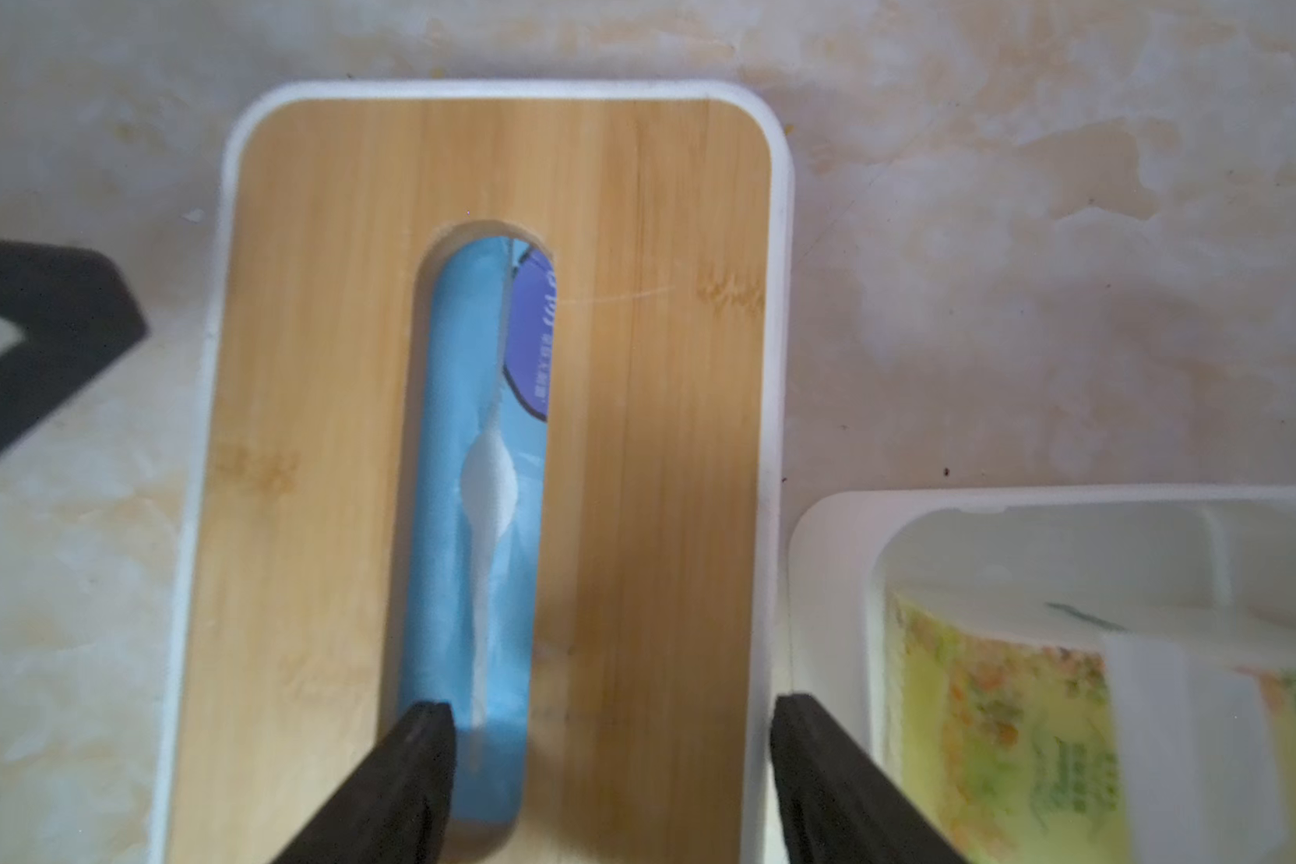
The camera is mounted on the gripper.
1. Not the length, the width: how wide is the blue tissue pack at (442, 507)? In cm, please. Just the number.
2.9
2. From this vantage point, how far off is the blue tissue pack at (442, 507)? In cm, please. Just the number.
11.4
